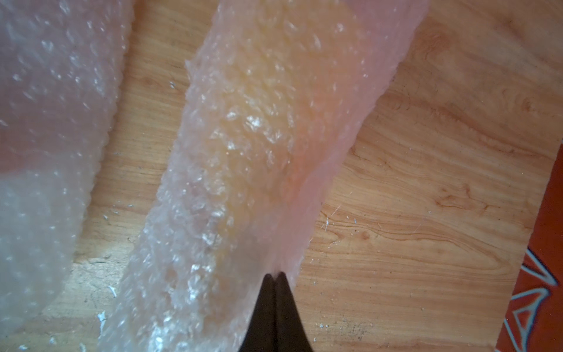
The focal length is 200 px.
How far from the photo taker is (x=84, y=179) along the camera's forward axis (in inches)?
5.19

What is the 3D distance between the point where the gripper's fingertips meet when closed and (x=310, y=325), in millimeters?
139

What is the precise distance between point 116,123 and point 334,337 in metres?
0.265

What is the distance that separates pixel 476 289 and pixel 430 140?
0.646 ft

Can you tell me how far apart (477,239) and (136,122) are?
14.63 inches

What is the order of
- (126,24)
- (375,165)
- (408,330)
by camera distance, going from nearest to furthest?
(126,24) → (375,165) → (408,330)

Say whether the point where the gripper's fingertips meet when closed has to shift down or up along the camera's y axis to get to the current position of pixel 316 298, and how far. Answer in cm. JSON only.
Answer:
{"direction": "down", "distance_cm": 6.3}

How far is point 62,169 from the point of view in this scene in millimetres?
124

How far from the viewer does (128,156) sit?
0.140 meters

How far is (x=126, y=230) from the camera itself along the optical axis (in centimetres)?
14.5

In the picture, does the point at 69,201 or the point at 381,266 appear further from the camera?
the point at 381,266

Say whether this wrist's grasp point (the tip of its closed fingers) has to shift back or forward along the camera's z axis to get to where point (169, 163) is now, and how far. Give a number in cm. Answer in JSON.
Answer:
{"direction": "forward", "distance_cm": 5.2}

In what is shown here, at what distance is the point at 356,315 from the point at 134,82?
0.914 feet

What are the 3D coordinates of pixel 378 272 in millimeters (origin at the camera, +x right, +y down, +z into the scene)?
(108, 98, 208)

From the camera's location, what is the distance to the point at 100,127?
0.430 feet

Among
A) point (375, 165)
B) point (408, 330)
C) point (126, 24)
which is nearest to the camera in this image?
point (126, 24)

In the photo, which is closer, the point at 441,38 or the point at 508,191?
the point at 441,38

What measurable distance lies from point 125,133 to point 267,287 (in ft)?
0.446

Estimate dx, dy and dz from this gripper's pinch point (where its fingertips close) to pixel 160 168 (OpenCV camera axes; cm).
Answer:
(-8.6, -5.4, 5.1)

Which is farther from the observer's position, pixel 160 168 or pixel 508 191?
pixel 508 191

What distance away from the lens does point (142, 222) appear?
147mm

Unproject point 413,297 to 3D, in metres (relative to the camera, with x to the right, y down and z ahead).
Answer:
(0.157, 0.131, 0.224)

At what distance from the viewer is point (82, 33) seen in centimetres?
11.5

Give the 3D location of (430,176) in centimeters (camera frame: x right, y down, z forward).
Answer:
(16.4, 0.3, 20.9)

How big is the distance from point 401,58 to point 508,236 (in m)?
0.258

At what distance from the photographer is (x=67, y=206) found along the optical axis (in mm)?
128

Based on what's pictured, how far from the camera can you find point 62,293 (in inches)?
5.50
